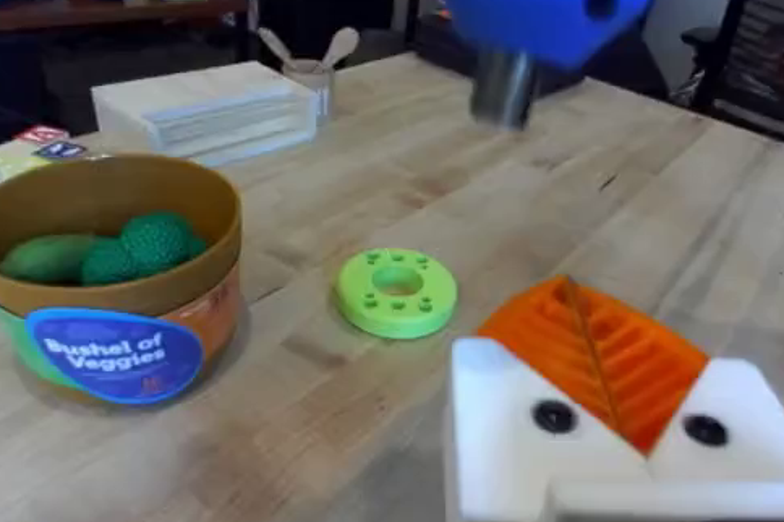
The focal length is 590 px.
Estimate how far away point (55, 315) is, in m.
0.278
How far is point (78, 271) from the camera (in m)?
0.329
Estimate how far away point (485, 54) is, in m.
0.104
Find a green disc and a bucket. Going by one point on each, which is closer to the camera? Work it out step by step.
Green disc: pixel (396, 284), depth ≈ 45.0 cm
Bucket: pixel (119, 341), depth ≈ 29.6 cm
Compare the depths: 29.6 < 45.0
Closer: bucket
